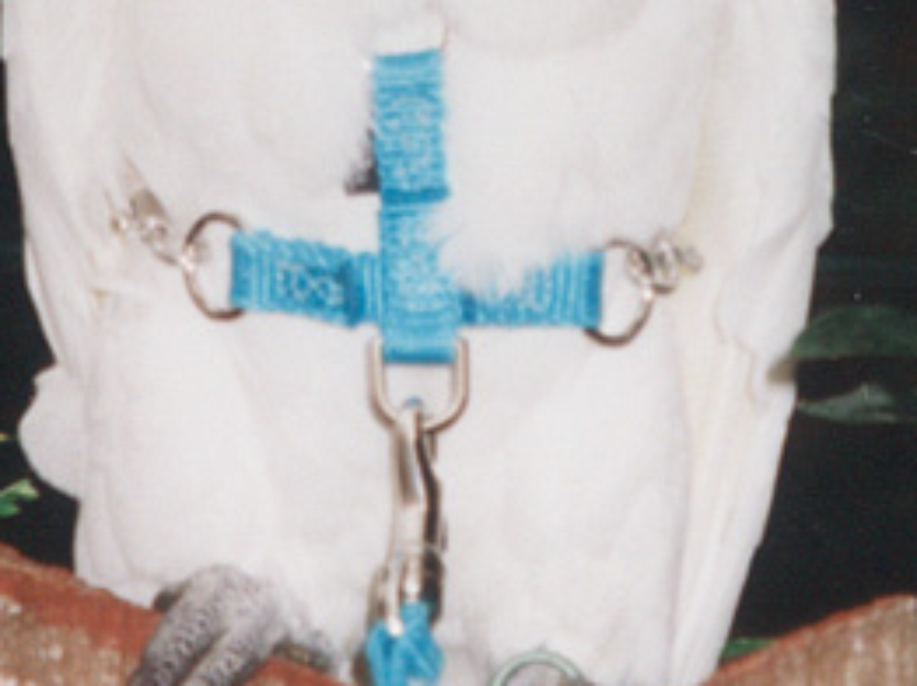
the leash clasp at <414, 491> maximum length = 1.9 inches.
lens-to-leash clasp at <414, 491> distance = 20.4 inches.
